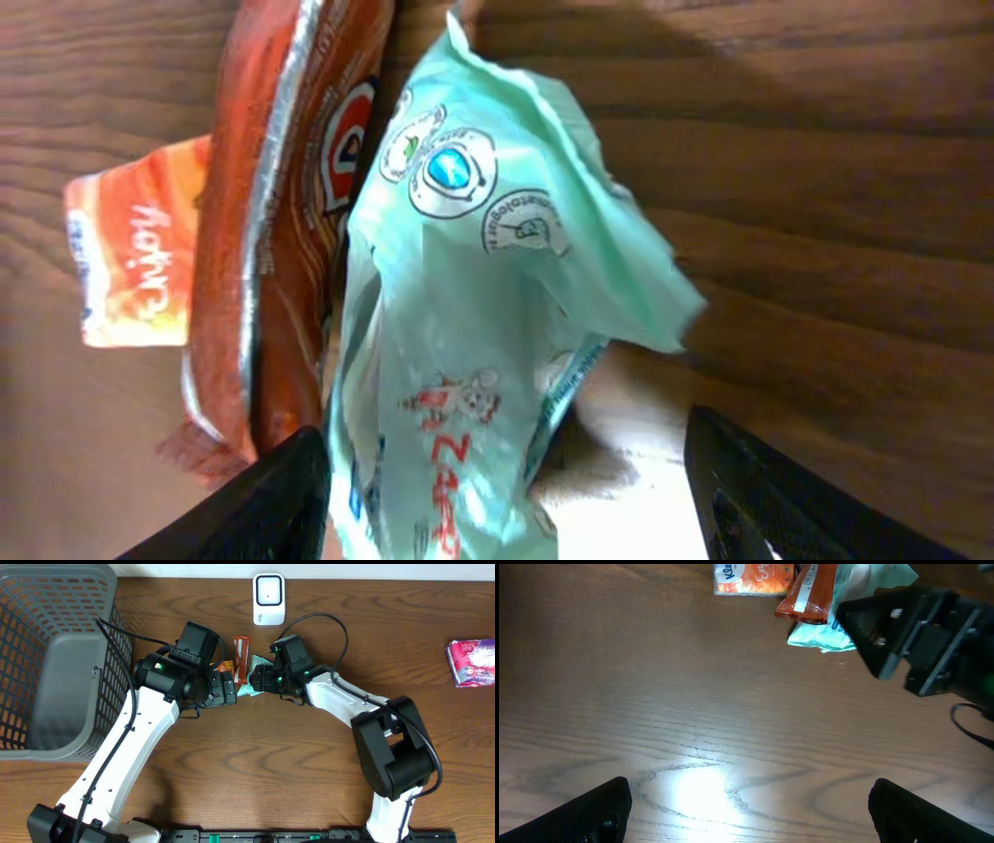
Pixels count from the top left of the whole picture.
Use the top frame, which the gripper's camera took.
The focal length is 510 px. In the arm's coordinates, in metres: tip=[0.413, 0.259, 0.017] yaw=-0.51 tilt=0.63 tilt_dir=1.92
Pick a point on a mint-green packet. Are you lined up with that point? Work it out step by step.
Mint-green packet: pixel (465, 311)
Going straight down, the gripper lands at: (491, 463)
Gap right in the picture ≈ 0.004 m
Gap up in the picture ≈ 0.030 m
Picture right, in the arm's axes = (cos(yaw), sin(yaw)) = (cos(-0.51), sin(-0.51)) = (0.873, -0.488)
Picture up, in the arm's axes = (-sin(yaw), cos(yaw)) = (0.488, 0.873)
Move = gap right × picture right + gap up × picture up = 0.004 × (0.873, -0.488) + 0.030 × (0.488, 0.873) = (0.018, 0.024) m
Goal = tip + move = (0.413, 0.259) + (0.018, 0.024) = (0.431, 0.283) m
Distance to move = √(0.018² + 0.024²) = 0.030 m
Lined up (within 0.02 m)? 0.030 ≥ 0.02, so no
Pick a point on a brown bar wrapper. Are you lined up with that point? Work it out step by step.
Brown bar wrapper: pixel (280, 234)
Going straight down, the gripper lands at: (491, 463)
Gap right in the picture ≈ -0.036 m
Gap up in the picture ≈ 0.043 m
Picture right, in the arm's axes = (cos(yaw), sin(yaw)) = (cos(-0.51), sin(-0.51)) = (0.873, -0.488)
Picture up, in the arm's axes = (-sin(yaw), cos(yaw)) = (0.488, 0.873)
Move = gap right × picture right + gap up × picture up = -0.036 × (0.873, -0.488) + 0.043 × (0.488, 0.873) = (-0.010, 0.055) m
Goal = tip + move = (0.413, 0.259) + (-0.010, 0.055) = (0.403, 0.314) m
Distance to move = √((-0.010)² + 0.055²) = 0.056 m
Lined up (within 0.02 m)? 0.056 ≥ 0.02, so no
